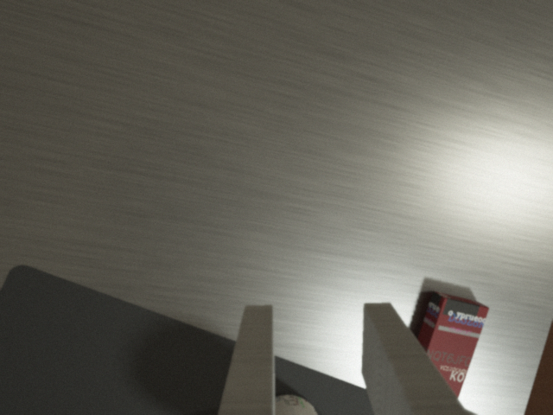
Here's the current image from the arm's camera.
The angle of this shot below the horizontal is 75 deg.
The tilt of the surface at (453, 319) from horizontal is 0 deg.
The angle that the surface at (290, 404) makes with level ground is 90 deg.
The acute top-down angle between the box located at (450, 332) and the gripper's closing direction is 72 deg.
